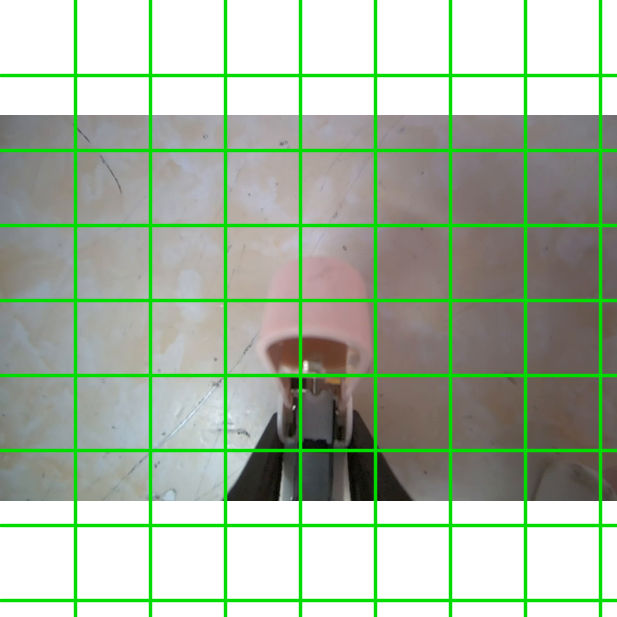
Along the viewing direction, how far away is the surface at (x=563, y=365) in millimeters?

96 millimetres

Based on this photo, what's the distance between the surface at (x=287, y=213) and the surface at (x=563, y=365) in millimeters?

142 millimetres

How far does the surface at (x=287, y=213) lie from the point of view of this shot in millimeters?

107 millimetres

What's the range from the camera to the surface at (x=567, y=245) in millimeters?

97 millimetres

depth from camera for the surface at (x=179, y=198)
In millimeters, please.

111 millimetres

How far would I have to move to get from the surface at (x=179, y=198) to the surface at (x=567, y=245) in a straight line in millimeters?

187 millimetres

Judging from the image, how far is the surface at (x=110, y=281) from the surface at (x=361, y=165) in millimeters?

140 millimetres

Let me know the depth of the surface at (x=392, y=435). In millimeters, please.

100 millimetres

